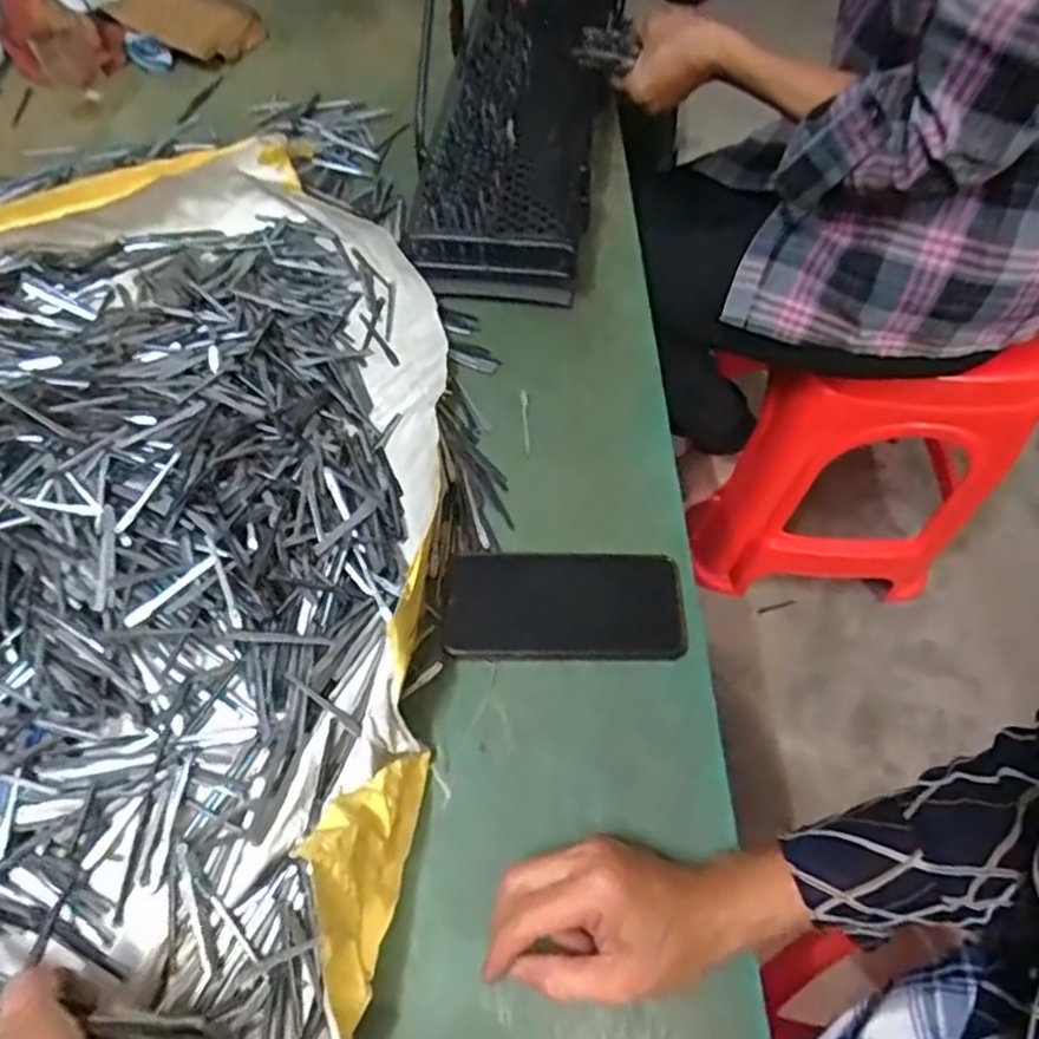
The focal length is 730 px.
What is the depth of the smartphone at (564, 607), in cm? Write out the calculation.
Opposite edges: (441, 608), (684, 608)
True span across the view ≈ 16.5 cm
Apparent span = 684 − 441 = 243 px
Depth = focal length × true span ÷ apparent span = 730 × 16.5 ÷ 243 = 49.6 cm
